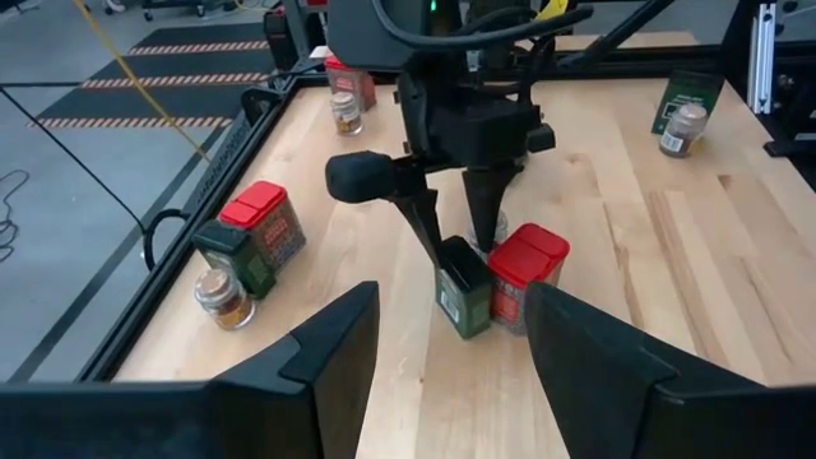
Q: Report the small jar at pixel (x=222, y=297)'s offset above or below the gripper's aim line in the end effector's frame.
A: down: 136 millimeters
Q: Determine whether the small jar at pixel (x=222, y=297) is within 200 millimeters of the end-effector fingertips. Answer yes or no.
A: no
